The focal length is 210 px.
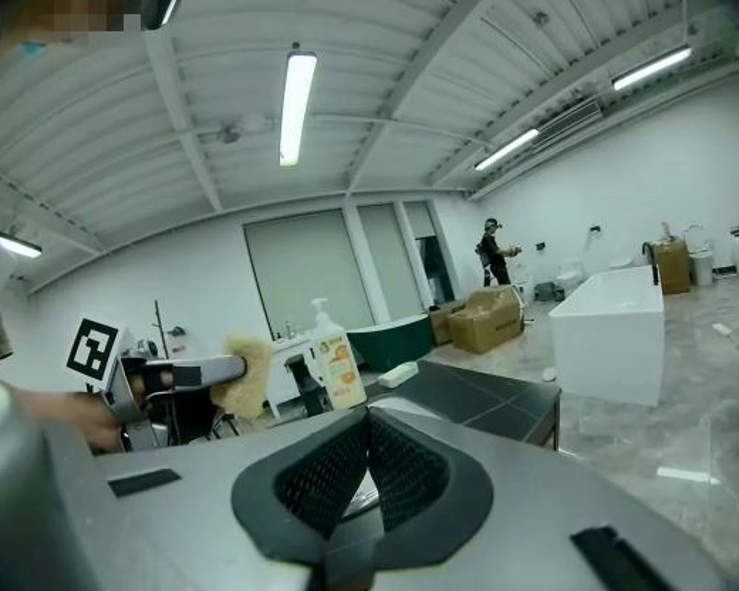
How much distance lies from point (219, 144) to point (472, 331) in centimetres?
340.2

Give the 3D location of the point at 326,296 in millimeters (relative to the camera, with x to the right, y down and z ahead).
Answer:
(-664, 8, 3244)

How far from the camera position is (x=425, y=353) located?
3.000 metres

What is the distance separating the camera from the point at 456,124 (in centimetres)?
237.0

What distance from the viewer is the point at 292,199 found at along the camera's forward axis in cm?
308.0

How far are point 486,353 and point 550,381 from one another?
0.994 metres

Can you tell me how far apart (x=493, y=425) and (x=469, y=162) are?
418.5 centimetres

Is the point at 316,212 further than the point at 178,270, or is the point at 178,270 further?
the point at 316,212

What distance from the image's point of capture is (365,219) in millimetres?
3668

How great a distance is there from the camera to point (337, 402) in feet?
1.731

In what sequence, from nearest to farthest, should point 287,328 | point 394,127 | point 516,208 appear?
point 394,127
point 287,328
point 516,208

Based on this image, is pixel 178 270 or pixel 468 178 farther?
pixel 468 178

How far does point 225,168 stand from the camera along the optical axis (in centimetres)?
200.8

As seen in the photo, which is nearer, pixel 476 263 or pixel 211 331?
pixel 211 331

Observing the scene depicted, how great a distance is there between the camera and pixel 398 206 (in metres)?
3.805

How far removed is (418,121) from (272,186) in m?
2.142

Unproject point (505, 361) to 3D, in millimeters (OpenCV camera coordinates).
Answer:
(1411, 677, 1949)

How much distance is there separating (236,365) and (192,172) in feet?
9.284

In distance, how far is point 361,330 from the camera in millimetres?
2785

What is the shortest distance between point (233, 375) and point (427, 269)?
4101 mm

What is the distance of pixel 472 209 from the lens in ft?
14.308

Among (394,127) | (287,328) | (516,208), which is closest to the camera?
(394,127)

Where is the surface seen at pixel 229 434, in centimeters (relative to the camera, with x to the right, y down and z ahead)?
(-147.8, 144.4, 176.8)
